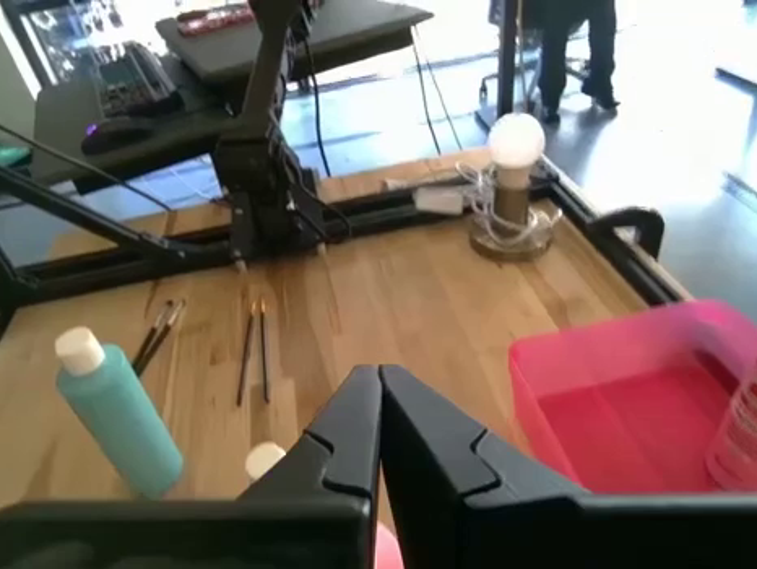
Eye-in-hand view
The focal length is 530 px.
### Would a person facing the camera need to reach to their left to get the tall teal bottle at (99, 384)?
No

### If a curtain were drawn across the photo starting from the left edge, would the tall teal bottle at (99, 384) be hidden before the centre is?
Yes

